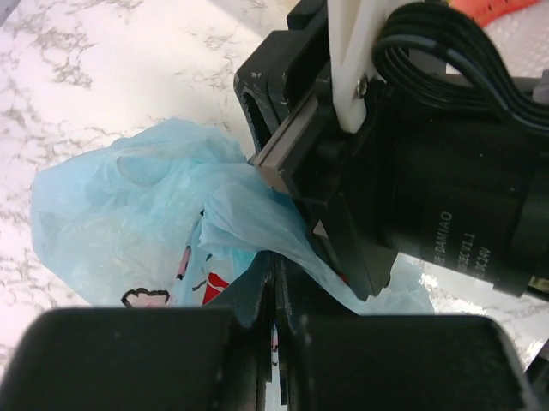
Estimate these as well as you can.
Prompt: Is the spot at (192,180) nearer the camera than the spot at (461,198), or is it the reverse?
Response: the spot at (461,198)

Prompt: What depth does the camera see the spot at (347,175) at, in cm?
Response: about 7.4 cm

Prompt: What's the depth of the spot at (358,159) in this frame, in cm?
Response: about 7.6 cm

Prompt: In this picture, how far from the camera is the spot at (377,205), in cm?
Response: about 9.3 cm

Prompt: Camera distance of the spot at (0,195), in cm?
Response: about 38.4 cm

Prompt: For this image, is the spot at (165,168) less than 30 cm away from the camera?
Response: yes

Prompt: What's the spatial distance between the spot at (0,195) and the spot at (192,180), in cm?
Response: about 35.5 cm

